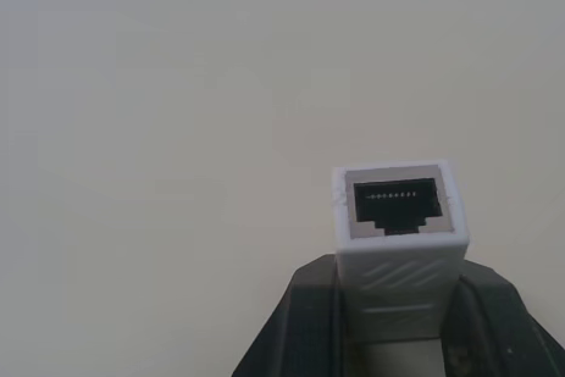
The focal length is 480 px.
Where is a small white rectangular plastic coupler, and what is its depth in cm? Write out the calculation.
Pixel: (397, 277)
Edge pixels: (337, 255), (467, 246)
Size in the image = √((467 - 337)² + (255 - 246)²) = 130 px
Real size ≈ 2.0 cm
Distance = focal length × real size / size in the image = 480 × 2.0 / 130 = 7.4 cm
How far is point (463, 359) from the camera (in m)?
0.077
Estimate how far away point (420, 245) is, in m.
0.073
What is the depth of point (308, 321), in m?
0.070
